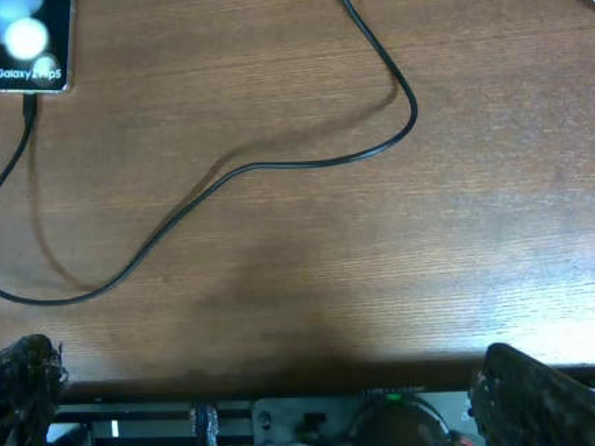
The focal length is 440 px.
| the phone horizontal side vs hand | left |
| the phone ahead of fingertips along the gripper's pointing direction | 13 inches |
